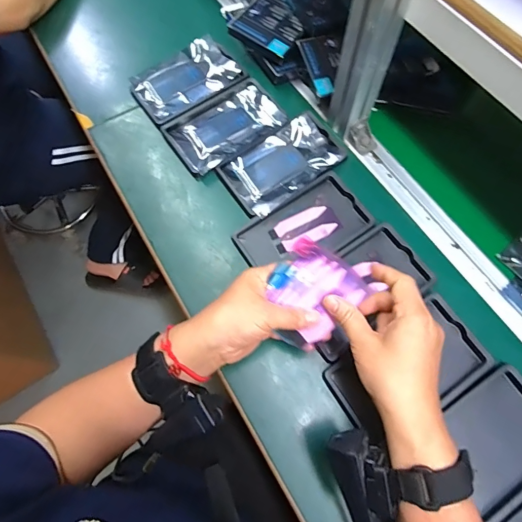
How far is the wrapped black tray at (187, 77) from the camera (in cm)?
57.9
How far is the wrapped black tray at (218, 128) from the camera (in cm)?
54.7
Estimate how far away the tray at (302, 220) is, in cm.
48.2
